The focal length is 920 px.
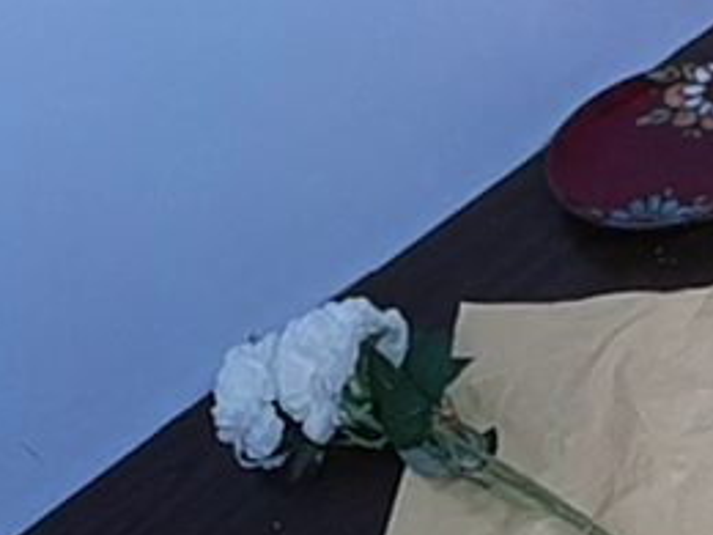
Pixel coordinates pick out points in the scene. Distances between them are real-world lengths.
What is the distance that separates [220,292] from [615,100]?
0.283 meters

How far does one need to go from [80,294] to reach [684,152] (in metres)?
0.372

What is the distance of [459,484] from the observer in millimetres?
430

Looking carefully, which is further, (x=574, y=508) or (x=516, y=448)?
(x=516, y=448)

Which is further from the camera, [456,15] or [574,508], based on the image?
[456,15]

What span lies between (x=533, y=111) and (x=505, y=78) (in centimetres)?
3.4

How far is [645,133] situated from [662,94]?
0.123 feet

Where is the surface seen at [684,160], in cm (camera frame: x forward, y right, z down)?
(52.4, 19.4, -6.4)

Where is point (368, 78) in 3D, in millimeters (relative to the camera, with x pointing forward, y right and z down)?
(554, 7, -115)

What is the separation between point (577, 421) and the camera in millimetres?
430

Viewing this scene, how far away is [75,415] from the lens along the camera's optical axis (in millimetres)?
567

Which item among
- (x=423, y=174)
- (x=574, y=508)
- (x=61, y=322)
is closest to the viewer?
(x=574, y=508)

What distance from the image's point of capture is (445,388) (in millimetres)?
484

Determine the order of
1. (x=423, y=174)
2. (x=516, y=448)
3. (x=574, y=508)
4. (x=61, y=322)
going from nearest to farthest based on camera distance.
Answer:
(x=574, y=508)
(x=516, y=448)
(x=61, y=322)
(x=423, y=174)

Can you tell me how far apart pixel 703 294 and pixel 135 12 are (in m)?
0.337

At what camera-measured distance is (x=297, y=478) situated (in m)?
0.491

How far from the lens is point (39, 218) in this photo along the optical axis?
1.673 ft

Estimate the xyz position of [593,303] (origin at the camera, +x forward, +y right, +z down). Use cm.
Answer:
(48.3, 12.7, 1.9)

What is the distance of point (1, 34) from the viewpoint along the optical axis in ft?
1.508

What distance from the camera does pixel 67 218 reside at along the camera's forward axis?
51.6 centimetres

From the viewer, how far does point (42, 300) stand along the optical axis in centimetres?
52.9

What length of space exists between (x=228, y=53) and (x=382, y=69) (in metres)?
0.098
